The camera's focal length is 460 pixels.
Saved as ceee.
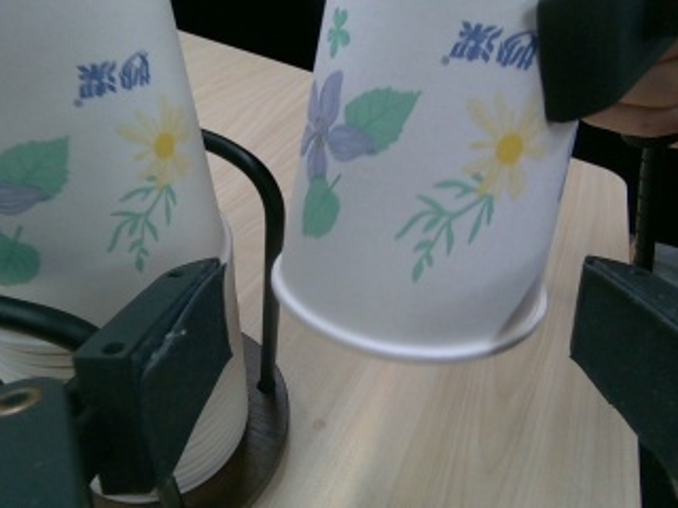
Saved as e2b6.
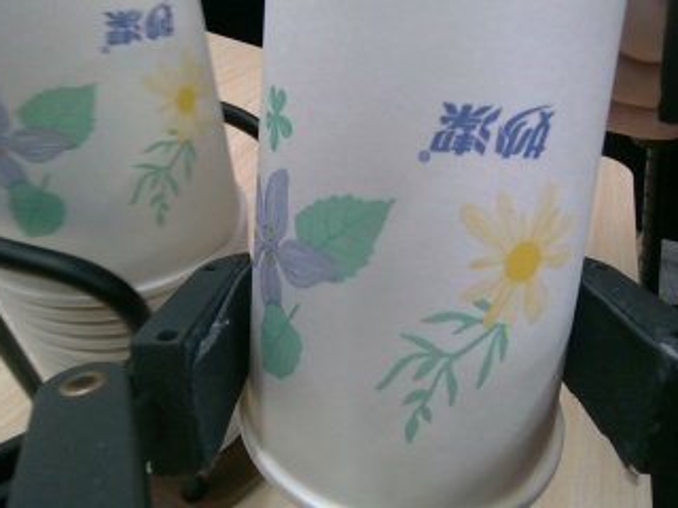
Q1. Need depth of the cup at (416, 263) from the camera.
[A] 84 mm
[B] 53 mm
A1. [B]

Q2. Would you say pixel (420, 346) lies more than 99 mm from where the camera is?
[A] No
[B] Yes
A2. [A]

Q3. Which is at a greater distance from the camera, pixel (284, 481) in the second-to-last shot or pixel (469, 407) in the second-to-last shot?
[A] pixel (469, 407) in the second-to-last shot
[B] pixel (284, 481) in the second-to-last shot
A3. [A]

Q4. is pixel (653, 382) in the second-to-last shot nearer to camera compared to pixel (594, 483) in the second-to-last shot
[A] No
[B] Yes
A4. [B]

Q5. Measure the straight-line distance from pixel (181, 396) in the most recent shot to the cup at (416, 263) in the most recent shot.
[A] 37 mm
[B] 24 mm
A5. [A]

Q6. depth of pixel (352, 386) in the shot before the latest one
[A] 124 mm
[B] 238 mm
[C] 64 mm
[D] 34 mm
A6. [B]

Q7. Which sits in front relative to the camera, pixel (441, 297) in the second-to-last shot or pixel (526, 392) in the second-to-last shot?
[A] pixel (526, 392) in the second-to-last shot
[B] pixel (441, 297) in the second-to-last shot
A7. [B]

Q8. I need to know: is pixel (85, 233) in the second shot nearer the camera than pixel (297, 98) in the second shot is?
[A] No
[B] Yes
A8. [A]

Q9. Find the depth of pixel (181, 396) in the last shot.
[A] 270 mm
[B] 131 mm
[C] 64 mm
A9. [C]

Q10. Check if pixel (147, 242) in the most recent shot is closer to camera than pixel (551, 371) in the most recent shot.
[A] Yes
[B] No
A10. [B]

